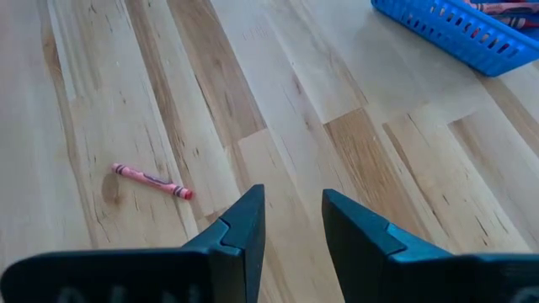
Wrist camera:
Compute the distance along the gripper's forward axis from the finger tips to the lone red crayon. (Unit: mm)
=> 117 millimeters
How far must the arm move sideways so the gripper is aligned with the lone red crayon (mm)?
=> left 116 millimeters
